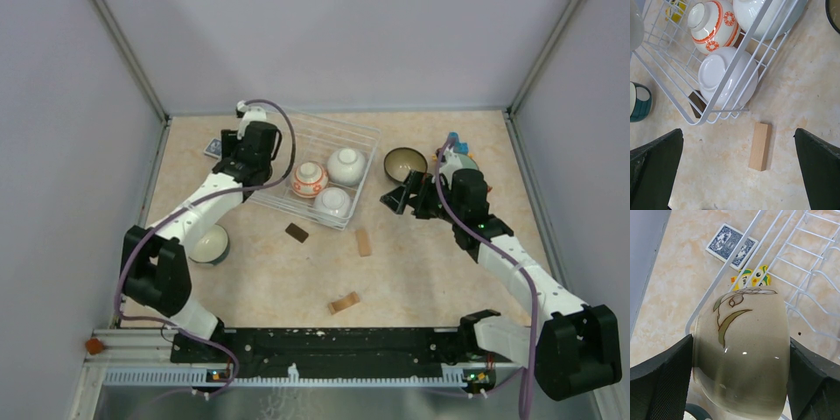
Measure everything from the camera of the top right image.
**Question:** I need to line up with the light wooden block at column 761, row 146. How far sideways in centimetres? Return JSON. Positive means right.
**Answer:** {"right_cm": 3.2}

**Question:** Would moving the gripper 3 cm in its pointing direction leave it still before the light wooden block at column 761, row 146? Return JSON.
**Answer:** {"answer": true}

